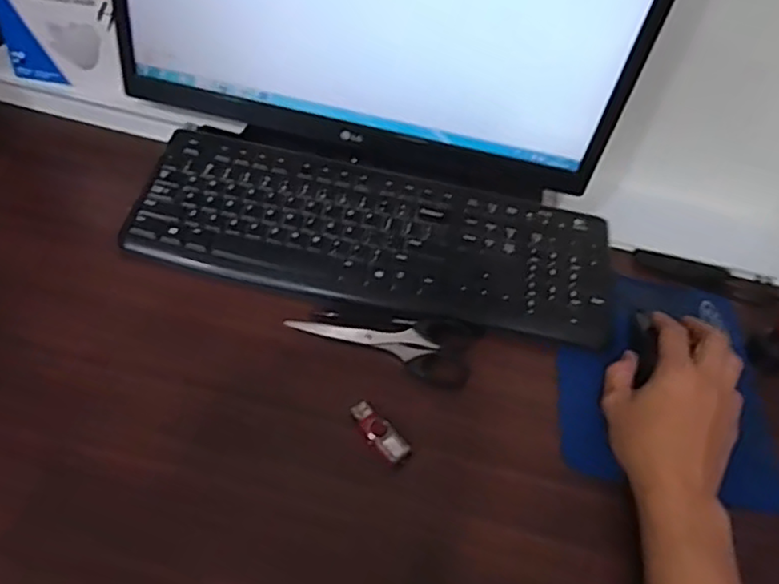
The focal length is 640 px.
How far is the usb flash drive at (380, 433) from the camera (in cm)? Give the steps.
Edges: (355, 404), (404, 462)
True size ≈ 5.6 cm
Size in pixels = √((404 - 355)² + (462 - 404)²) = 76 px
Depth = focal length × true size / size in pixels = 640 × 5.6 / 76 = 47.2 cm
